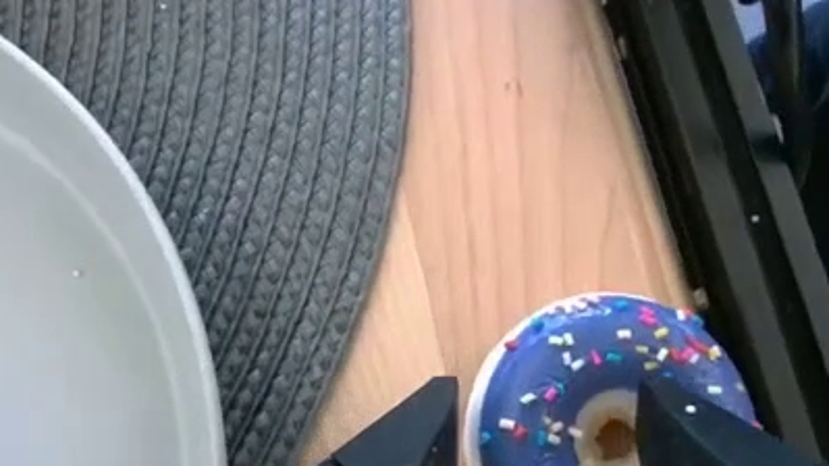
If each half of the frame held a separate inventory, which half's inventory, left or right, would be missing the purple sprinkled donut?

Left.

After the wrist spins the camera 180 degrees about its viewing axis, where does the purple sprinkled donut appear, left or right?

Left.

